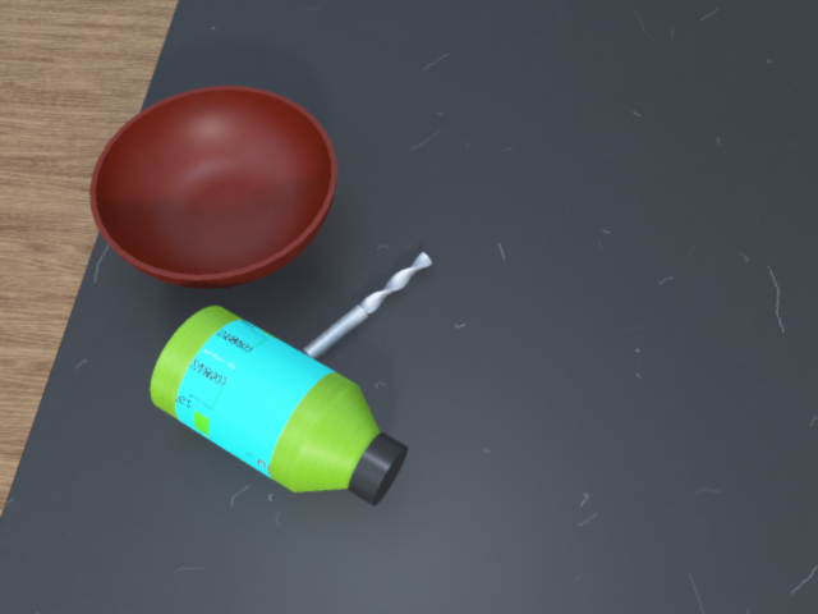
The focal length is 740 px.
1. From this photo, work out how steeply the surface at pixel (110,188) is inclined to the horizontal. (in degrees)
69
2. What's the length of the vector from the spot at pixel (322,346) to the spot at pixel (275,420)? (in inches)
3
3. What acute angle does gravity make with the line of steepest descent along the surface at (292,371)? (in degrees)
65
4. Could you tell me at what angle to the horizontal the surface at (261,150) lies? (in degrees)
41
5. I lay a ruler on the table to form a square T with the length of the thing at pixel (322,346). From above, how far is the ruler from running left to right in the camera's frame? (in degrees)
46
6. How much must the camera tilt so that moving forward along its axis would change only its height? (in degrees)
29
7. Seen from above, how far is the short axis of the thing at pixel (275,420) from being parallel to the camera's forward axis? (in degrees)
31
